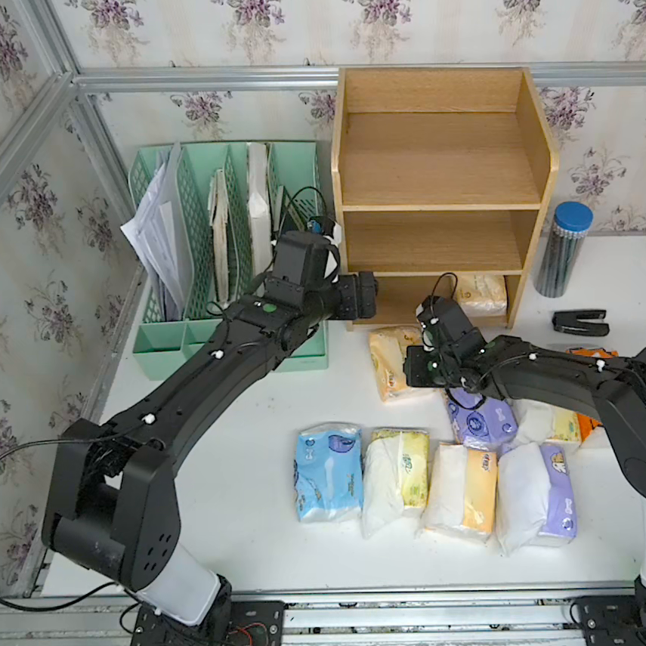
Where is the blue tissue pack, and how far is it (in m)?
(326, 449), 0.861 m
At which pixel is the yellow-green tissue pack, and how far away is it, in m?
(394, 458), 0.848 m
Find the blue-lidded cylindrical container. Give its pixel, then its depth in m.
(572, 221), 0.990 m
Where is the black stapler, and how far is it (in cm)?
(579, 321), 106.4 cm
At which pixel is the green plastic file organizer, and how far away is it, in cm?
(210, 217), 96.1 cm
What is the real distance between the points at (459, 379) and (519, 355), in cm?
9.5
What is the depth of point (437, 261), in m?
0.949
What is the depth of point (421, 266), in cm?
96.4
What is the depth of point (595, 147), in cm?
111.3
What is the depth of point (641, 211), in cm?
124.0
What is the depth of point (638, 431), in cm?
51.2
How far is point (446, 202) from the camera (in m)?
0.834
